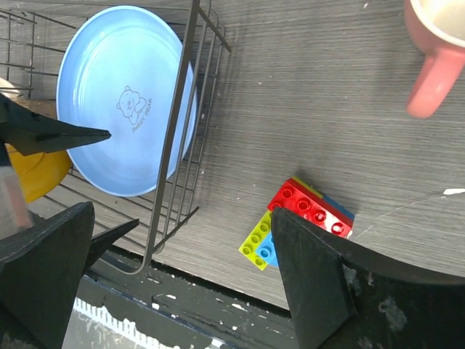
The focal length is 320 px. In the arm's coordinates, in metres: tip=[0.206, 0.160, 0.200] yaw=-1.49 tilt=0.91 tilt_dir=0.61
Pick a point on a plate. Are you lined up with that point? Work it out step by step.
Plate: pixel (121, 59)
Spot straight below the gripper: (287, 172)
Gap right in the image: about -0.179 m
Gap up in the image: about 0.119 m
Image right, in the arm's axes = (cos(yaw), sin(yaw)) = (cos(-1.49), sin(-1.49)) = (0.081, -0.997)
Image up, in the arm's axes = (-sin(yaw), cos(yaw)) = (0.997, 0.081)
Move = gap right * image right + gap up * image up = -0.179 * (0.081, -0.997) + 0.119 * (0.997, 0.081) = (0.104, 0.188) m
New position = tip + move = (0.206, 0.160) + (0.104, 0.188) = (0.310, 0.348) m
Distance to move = sqrt(0.104^2 + 0.188^2) = 0.215 m
Lined up (within 0.02 m)? 0.215 >= 0.02, so no
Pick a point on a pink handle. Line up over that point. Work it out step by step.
Pink handle: pixel (444, 65)
Spot straight below the gripper: (287, 172)
Gap right in the image: about 0.103 m
Gap up in the image: about 0.074 m
Image right, in the arm's axes = (cos(yaw), sin(yaw)) = (cos(-1.49), sin(-1.49)) = (0.081, -0.997)
Image up, in the arm's axes = (-sin(yaw), cos(yaw)) = (0.997, 0.081)
Move = gap right * image right + gap up * image up = 0.103 * (0.081, -0.997) + 0.074 * (0.997, 0.081) = (0.082, -0.097) m
New position = tip + move = (0.206, 0.160) + (0.082, -0.097) = (0.288, 0.063) m
Distance to move = sqrt(0.082^2 + (-0.097)^2) = 0.127 m
Lined up before moving (within 0.02 m)? 0.127 >= 0.02, so no
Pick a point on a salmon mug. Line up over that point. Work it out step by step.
Salmon mug: pixel (435, 35)
Spot straight below the gripper: (287, 172)
Gap right in the image: about 0.097 m
Gap up in the image: about 0.087 m
Image right, in the arm's axes = (cos(yaw), sin(yaw)) = (cos(-1.49), sin(-1.49)) = (0.081, -0.997)
Image up, in the arm's axes = (-sin(yaw), cos(yaw)) = (0.997, 0.081)
Move = gap right * image right + gap up * image up = 0.097 * (0.081, -0.997) + 0.087 * (0.997, 0.081) = (0.095, -0.090) m
New position = tip + move = (0.206, 0.160) + (0.095, -0.090) = (0.301, 0.070) m
Distance to move = sqrt(0.095^2 + (-0.090)^2) = 0.131 m
Lined up before moving (within 0.02 m)? 0.131 >= 0.02, so no
